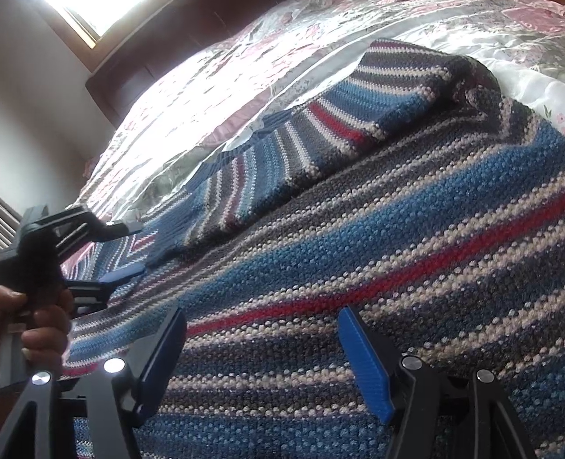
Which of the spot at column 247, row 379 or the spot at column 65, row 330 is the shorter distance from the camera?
spot at column 247, row 379

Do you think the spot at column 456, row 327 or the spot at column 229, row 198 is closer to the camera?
spot at column 456, row 327

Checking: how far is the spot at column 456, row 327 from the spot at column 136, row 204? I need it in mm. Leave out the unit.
505

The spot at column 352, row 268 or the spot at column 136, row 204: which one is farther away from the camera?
spot at column 136, row 204

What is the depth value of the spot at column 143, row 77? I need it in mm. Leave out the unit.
1370

